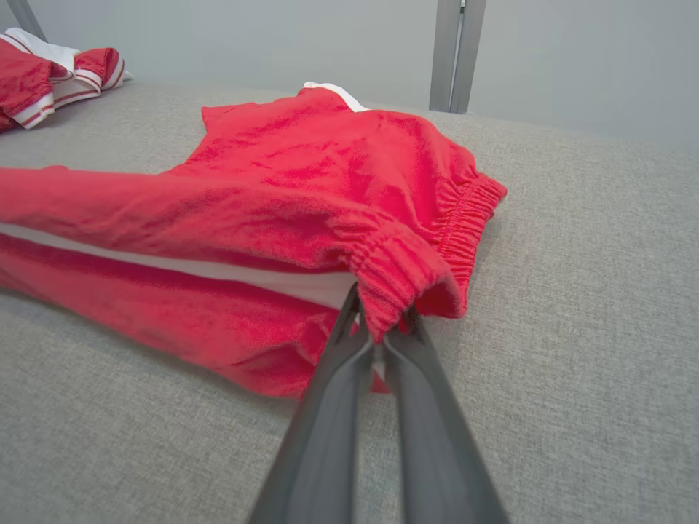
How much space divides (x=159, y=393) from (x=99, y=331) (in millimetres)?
53

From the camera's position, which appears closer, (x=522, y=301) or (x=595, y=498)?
(x=595, y=498)

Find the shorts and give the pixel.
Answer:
(308,188)

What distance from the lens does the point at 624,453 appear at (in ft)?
0.429

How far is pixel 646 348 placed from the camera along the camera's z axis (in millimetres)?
158

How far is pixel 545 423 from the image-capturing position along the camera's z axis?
140 mm

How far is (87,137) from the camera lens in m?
0.331

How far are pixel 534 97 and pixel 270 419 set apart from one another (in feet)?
2.075

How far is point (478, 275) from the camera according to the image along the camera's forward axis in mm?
190

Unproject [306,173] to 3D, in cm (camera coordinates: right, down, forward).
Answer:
(-2.9, -6.0, 24.7)

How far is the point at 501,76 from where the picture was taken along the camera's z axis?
1.855 ft

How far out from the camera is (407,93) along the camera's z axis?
63.1 centimetres

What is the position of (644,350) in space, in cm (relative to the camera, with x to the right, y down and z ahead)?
(13.7, 4.1, 15.7)

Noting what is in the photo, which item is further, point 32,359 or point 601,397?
point 32,359

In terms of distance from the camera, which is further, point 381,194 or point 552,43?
point 552,43

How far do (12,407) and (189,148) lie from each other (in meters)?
0.210

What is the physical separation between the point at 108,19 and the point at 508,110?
82.8cm

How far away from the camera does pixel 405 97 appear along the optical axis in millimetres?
636
